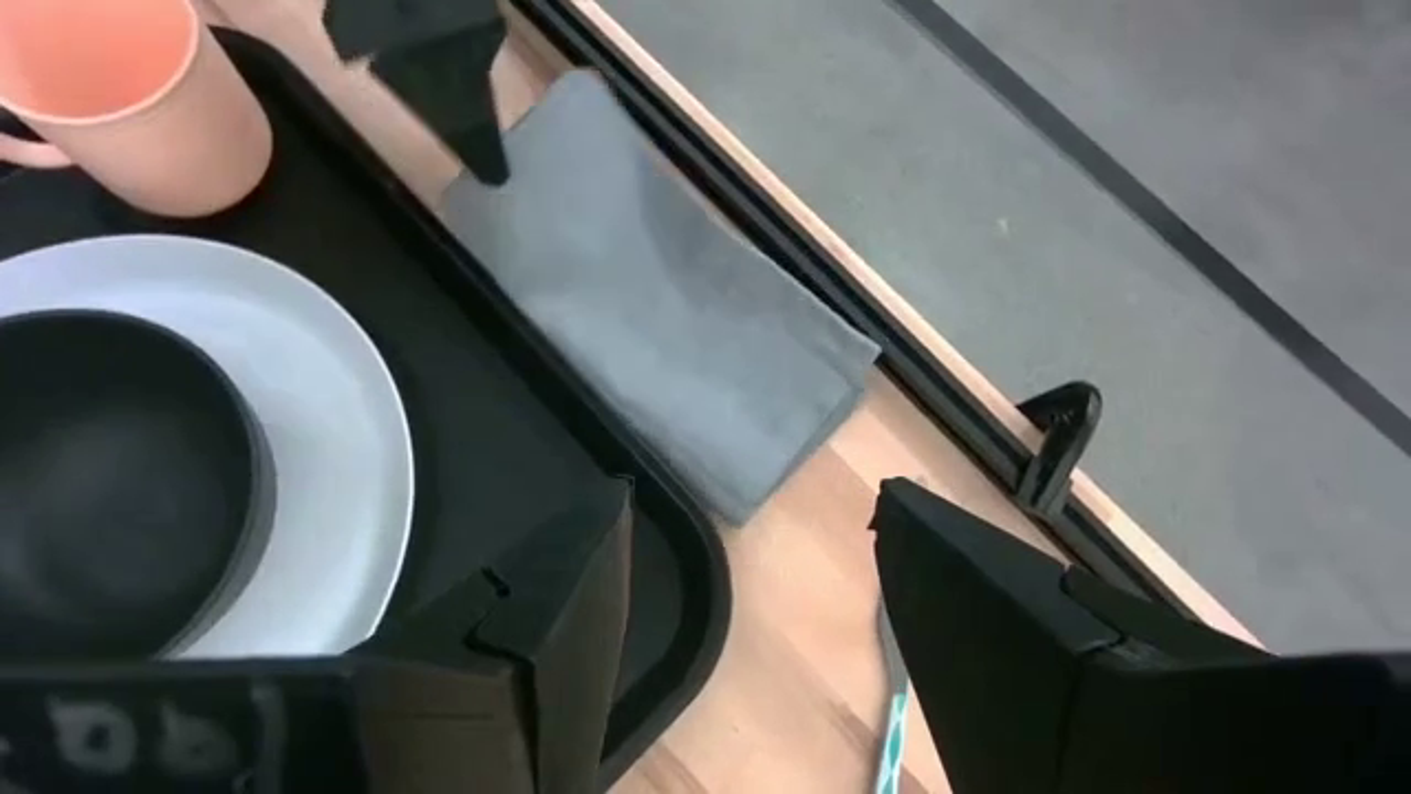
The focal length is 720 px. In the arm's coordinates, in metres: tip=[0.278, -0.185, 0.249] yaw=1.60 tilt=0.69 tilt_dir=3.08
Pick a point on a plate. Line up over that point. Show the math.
Plate: pixel (276, 331)
Spot straight below the gripper: (685, 600)
Error right in the picture ≈ -0.205 m
Error up in the picture ≈ 0.125 m
Picture right, in the arm's axes = (cos(yaw), sin(yaw)) = (cos(1.60), sin(1.60)) = (-0.029, 1.000)
Picture up, in the arm's axes = (-sin(yaw), cos(yaw)) = (-1.000, -0.029)
Move = error right × picture right + error up × picture up = -0.205 × (-0.029, 1.000) + 0.125 × (-1.000, -0.029) = (-0.119, -0.209) m
Target = tip + move = (0.278, -0.185) + (-0.119, -0.209) = (0.159, -0.394) m
Distance to move = √((-0.119)² + (-0.209)²) = 0.241 m
Lined up to begin with (within 0.02 m)? 0.241 ≥ 0.02, so no
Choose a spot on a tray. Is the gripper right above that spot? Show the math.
Tray: pixel (516, 433)
Spot straight below the gripper: (685, 600)
Error right in the picture ≈ -0.087 m
Error up in the picture ≈ 0.081 m
Picture right, in the arm's axes = (cos(yaw), sin(yaw)) = (cos(1.60), sin(1.60)) = (-0.029, 1.000)
Picture up, in the arm's axes = (-sin(yaw), cos(yaw)) = (-1.000, -0.029)
Move = error right × picture right + error up × picture up = -0.087 × (-0.029, 1.000) + 0.081 × (-1.000, -0.029) = (-0.078, -0.089) m
Target = tip + move = (0.278, -0.185) + (-0.078, -0.089) = (0.200, -0.274) m
Distance to move = √((-0.078)² + (-0.089)²) = 0.118 m
Lined up (within 0.02 m)? 0.118 ≥ 0.02, so no
